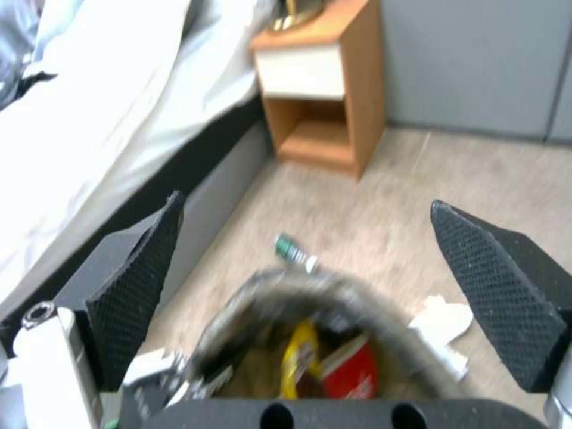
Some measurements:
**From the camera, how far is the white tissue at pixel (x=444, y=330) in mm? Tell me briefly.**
Roughly 677mm from the viewpoint.

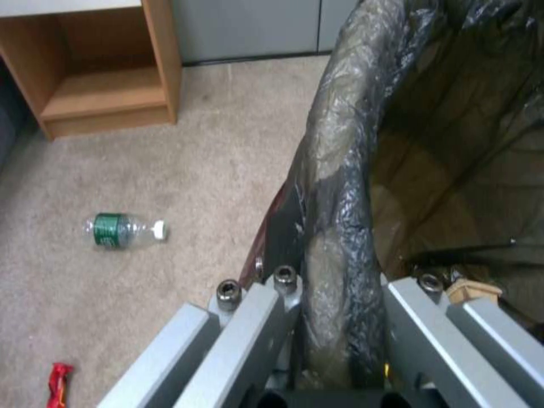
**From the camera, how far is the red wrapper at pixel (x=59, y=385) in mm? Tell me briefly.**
Roughly 463mm from the viewpoint.

